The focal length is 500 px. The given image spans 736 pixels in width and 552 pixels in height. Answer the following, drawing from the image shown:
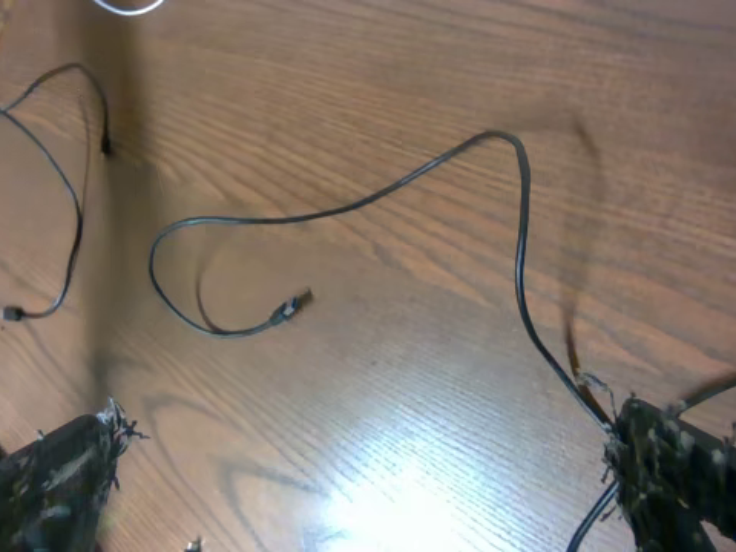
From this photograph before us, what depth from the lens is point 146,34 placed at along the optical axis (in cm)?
56.9

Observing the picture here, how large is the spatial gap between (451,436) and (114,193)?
0.450 m

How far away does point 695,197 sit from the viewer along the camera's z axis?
0.302m

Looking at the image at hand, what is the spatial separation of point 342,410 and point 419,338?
84 mm

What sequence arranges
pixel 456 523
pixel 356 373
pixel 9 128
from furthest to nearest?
pixel 9 128
pixel 356 373
pixel 456 523

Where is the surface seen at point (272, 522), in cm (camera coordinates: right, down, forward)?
(-7.8, 19.9, 39.9)

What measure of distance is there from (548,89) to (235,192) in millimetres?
282

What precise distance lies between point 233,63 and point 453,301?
33.3 cm

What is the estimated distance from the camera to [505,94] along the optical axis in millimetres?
363

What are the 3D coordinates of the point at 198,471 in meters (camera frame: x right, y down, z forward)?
(-0.152, 0.176, 0.440)

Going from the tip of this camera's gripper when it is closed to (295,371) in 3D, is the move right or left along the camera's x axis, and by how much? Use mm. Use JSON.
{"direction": "left", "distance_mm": 56}

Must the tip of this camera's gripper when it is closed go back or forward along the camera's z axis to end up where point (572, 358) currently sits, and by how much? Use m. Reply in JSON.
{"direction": "forward", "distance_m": 0.224}

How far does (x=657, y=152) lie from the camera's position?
1.030ft

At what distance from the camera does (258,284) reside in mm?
439

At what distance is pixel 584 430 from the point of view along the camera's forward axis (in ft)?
1.017

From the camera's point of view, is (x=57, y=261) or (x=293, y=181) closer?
(x=293, y=181)

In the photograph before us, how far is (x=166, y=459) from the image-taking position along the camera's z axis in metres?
0.460

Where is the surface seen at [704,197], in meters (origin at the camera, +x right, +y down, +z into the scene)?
(0.199, -0.047, 0.299)

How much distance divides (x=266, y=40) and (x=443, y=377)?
0.361 m

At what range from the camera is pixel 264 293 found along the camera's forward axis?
0.434 meters

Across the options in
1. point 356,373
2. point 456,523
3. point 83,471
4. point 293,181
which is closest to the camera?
point 83,471

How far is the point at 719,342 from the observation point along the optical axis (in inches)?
11.26

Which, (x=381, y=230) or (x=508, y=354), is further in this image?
(x=381, y=230)

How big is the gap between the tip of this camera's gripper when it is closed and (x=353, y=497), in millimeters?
305

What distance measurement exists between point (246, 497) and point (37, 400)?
0.321 metres

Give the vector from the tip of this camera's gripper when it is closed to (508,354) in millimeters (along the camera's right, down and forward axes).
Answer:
(97, 18, 241)

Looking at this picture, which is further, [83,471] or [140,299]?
[140,299]
